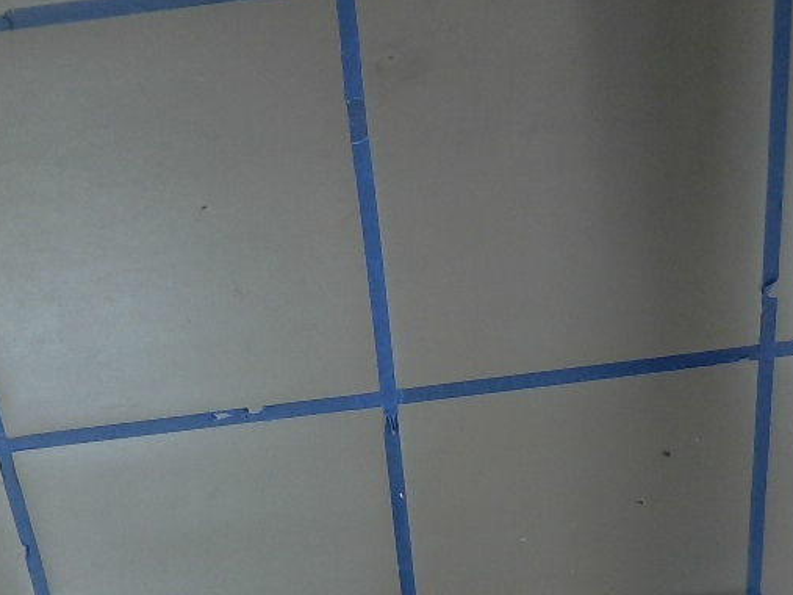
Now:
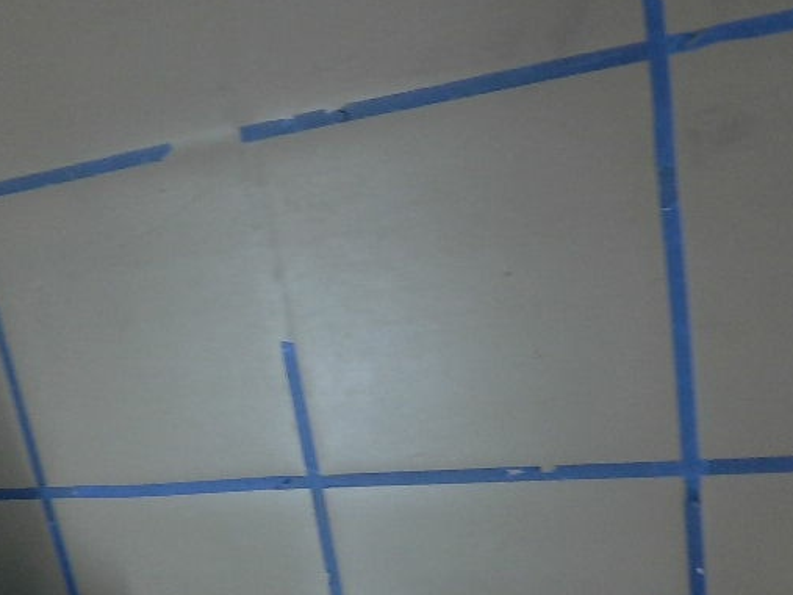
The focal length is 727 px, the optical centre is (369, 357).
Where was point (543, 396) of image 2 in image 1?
[247, 336]
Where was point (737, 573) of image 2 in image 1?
[434, 495]
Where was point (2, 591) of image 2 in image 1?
out of view
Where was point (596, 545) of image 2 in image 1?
[307, 482]
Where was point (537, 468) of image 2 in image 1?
[245, 410]
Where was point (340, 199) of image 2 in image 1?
[8, 120]
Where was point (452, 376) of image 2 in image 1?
[151, 319]
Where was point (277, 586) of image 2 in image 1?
out of view
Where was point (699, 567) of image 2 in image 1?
[401, 492]
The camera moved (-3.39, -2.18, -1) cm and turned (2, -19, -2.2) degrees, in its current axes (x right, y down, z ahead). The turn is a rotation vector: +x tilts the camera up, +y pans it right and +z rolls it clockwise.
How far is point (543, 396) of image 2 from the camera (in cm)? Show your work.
In image 1: (247, 336)
Lens distortion: small
Corrected for the turn = (247, 336) rotated by (-2, 19, 2.2) degrees = (491, 362)
Shift in x = 491 - 543 = -52 px
Pixels from centre = 491 - 369 = 122 px
Depth = (focal length * move right - pixels from centre * move ahead) / shift = (727 * (-3.39) - 122 * (-1)) / (-52) = (-2464.53 - (-122)) / (-52) = -2342.53 / (-52) = 45.0 cm
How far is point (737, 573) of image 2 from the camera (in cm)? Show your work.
In image 1: (434, 495)
Lens distortion: small
Corrected for the turn = (434, 495) rotated by (-2, 19, 2.2) degrees = (689, 543)
Shift in x = 689 - 737 = -48 px
Pixels from centre = 689 - 369 = 320 px
Depth = (focal length * move right - pixels from centre * move ahead) / shift = (727 * (-3.39) - 320 * (-1)) / (-48) = (-2464.53 - (-320)) / (-48) = -2144.53 / (-48) = 44.7 cm
